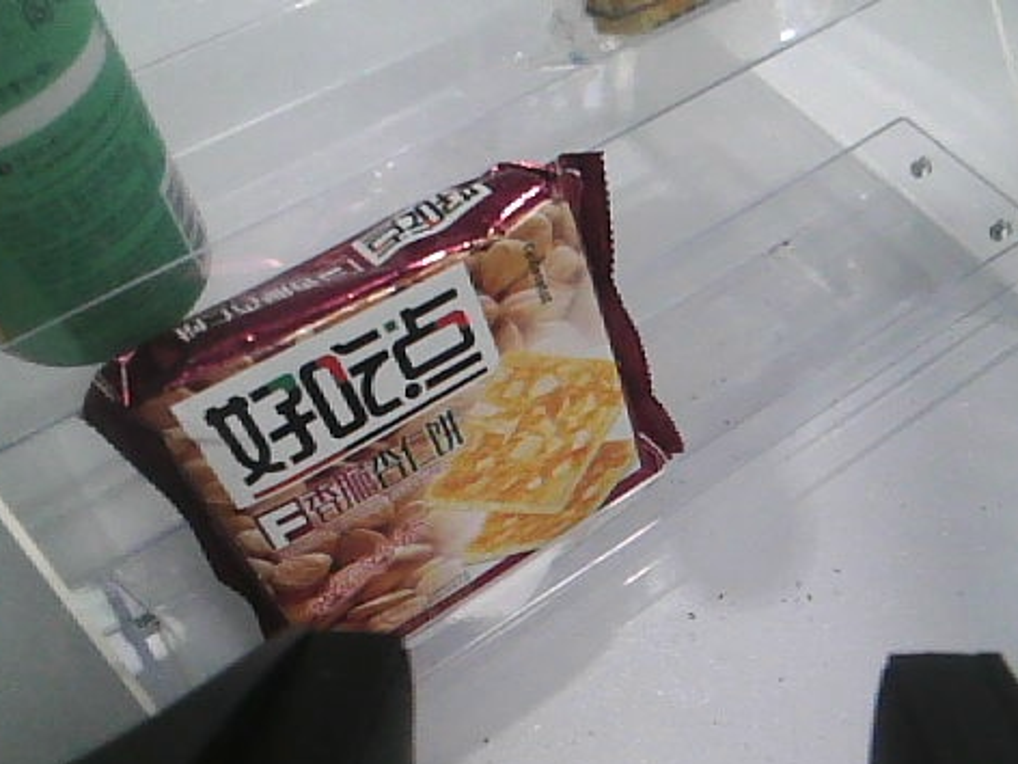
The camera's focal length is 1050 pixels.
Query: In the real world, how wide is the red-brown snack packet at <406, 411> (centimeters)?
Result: Maybe 13.6 cm.
